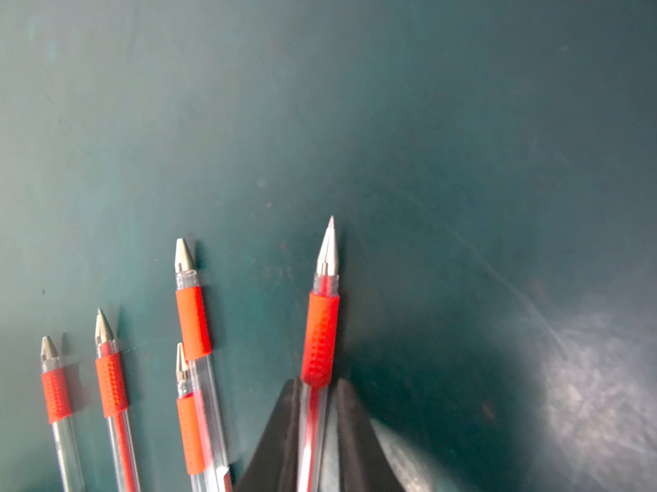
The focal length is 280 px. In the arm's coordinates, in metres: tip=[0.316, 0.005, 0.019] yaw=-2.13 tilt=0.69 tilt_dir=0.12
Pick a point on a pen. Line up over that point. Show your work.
Pen: at (321, 336)
Spot straight below the gripper: (324, 387)
Gap right in the picture ~ 0.002 m
Gap up in the picture ~ 0.019 m
Picture right, in the arm's axes = (cos(yaw), sin(yaw)) = (cos(-2.13), sin(-2.13)) = (-0.531, -0.848)
Picture up, in the arm's axes = (-sin(yaw), cos(yaw)) = (0.848, -0.531)
Move = gap right * picture right + gap up * picture up = 0.002 * (-0.531, -0.848) + 0.019 * (0.848, -0.531) = (0.015, -0.012) m
Target = tip + move = (0.316, 0.005) + (0.015, -0.012) = (0.331, -0.007) m
Distance to move = sqrt(0.015**2 + (-0.012)**2) = 0.019 m
Lined up before the move (within 0.02 m)? 0.019 < 0.02, so yes
